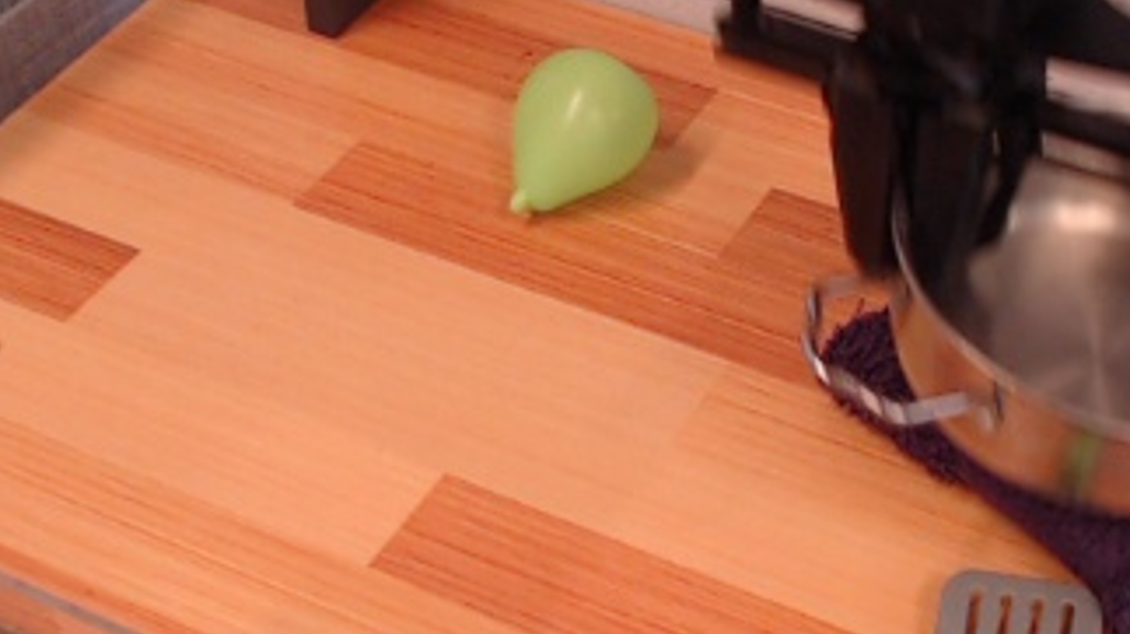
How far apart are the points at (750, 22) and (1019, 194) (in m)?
0.067
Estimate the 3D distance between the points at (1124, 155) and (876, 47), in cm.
5.4
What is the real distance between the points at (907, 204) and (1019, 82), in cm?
4.9
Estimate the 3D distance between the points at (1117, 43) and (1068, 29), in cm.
1.0
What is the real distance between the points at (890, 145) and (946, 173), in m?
0.016
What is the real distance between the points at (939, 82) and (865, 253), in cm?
4.3
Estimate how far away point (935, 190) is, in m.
0.426
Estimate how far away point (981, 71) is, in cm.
41.4
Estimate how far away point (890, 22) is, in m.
0.425
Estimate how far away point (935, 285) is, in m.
0.442
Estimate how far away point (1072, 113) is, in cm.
41.4
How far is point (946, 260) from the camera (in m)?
0.436
